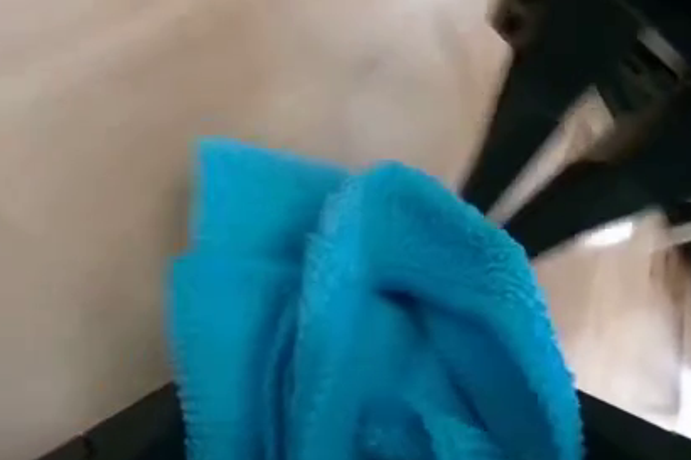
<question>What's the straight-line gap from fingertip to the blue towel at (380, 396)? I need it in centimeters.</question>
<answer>Around 1.9 centimeters, I'd say.</answer>
